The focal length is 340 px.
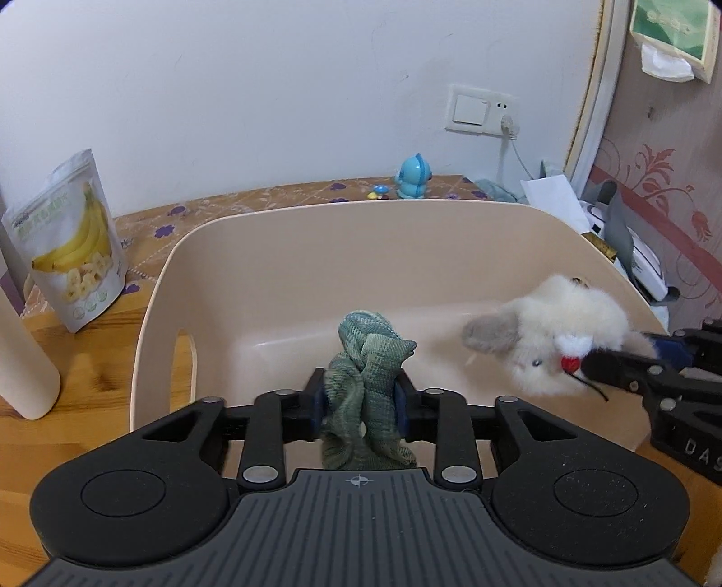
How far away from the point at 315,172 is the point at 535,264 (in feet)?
1.22

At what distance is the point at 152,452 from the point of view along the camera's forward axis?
0.198ft

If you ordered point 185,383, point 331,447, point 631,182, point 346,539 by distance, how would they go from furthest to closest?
1. point 631,182
2. point 185,383
3. point 331,447
4. point 346,539

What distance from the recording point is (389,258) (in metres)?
0.26

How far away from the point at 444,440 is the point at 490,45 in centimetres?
62.6

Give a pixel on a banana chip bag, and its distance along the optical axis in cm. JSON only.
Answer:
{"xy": [75, 244], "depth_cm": 23.2}

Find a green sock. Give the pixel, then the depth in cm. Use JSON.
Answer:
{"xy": [368, 361], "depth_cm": 13.8}

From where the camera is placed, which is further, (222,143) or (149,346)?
(222,143)

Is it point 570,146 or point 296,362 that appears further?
point 570,146

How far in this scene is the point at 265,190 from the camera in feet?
1.58

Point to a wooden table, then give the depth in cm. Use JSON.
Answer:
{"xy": [95, 361], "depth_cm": 23.6}

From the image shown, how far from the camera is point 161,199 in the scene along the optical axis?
0.44 m

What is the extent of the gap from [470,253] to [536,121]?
53.5cm

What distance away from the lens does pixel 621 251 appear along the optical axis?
1.413 feet

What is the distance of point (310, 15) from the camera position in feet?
1.09

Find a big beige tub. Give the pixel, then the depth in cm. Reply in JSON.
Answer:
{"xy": [280, 253], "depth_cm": 22.7}

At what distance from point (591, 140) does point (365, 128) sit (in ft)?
1.85

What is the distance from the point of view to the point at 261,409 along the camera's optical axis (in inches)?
3.57

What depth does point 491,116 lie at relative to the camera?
53.1 centimetres

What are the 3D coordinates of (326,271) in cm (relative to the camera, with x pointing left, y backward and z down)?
(2.4, -24.8, -1.8)

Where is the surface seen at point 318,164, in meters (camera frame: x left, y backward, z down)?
(0.065, -0.504, -0.207)
